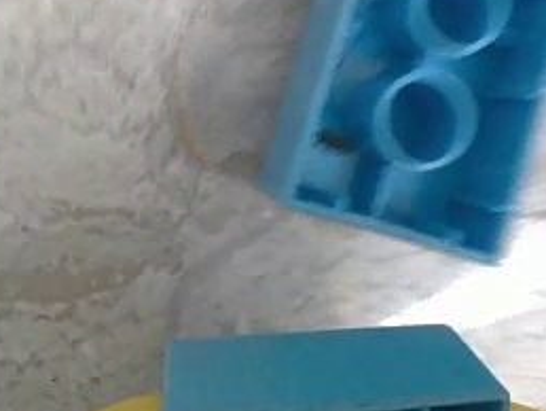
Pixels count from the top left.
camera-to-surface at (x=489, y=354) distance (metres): 0.138
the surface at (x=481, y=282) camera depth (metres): 0.136
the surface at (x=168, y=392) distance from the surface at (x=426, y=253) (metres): 0.066
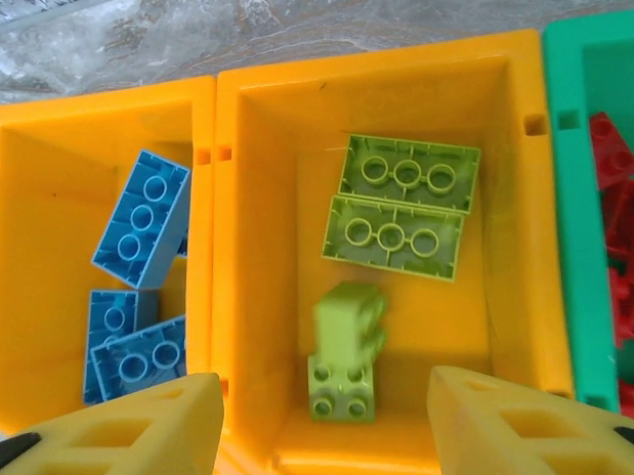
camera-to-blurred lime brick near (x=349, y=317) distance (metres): 0.171
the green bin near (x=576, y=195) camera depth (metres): 0.125
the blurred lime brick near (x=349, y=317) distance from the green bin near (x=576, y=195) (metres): 0.095
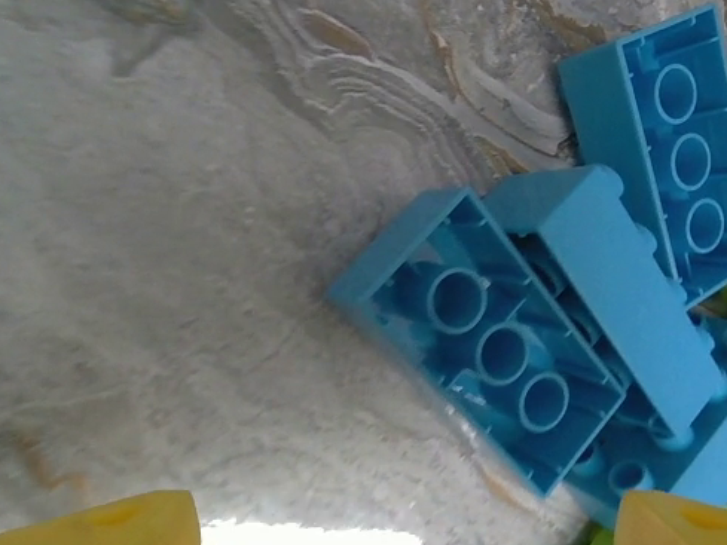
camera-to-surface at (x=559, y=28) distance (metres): 0.143
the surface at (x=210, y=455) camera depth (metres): 0.120
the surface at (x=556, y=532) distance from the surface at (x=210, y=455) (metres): 0.099
